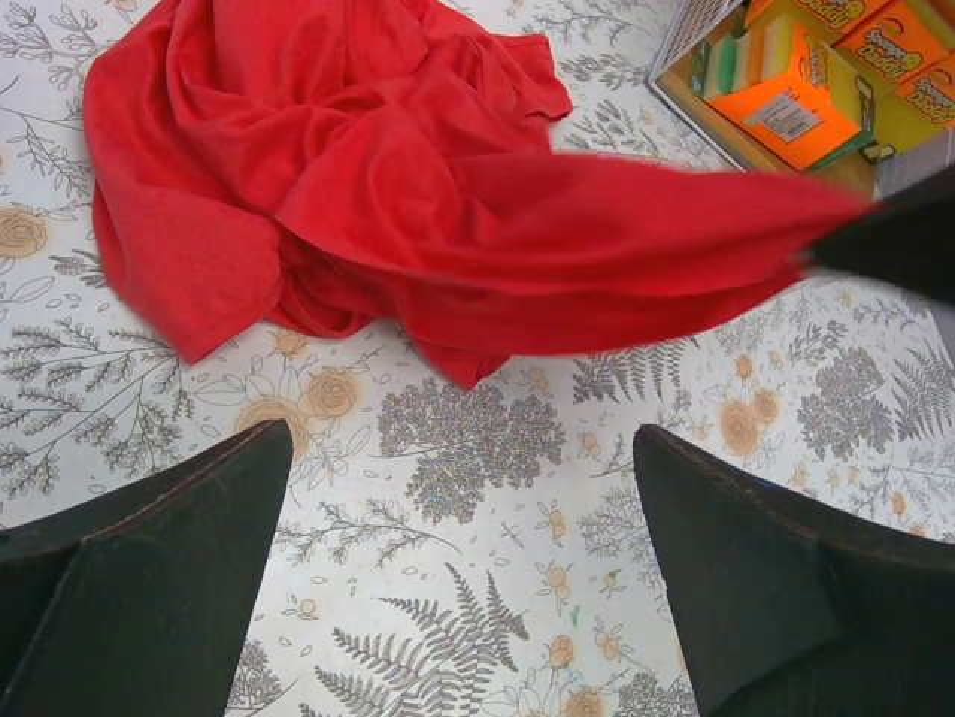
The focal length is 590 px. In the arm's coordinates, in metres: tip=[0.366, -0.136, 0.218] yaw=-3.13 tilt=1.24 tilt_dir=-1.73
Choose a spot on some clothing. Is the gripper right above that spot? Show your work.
Clothing: pixel (390, 196)
Spot straight below the gripper: (302, 499)
Offset right in the image: about 0.018 m
Offset up in the image: about 0.154 m
Image right, in the arm's axes = (cos(yaw), sin(yaw)) = (cos(-3.13), sin(-3.13)) = (-1.000, -0.012)
Image up, in the arm's axes = (-sin(yaw), cos(yaw)) = (0.012, -1.000)
Move = offset right * image right + offset up * image up = 0.018 * (-1.000, -0.012) + 0.154 * (0.012, -1.000) = (-0.016, -0.154) m
New position = tip + move = (0.366, -0.136) + (-0.016, -0.154) = (0.350, -0.290) m
Distance to move = sqrt((-0.016)^2 + (-0.154)^2) = 0.155 m
Lined up (within 0.02 m)? 0.155 >= 0.02, so no
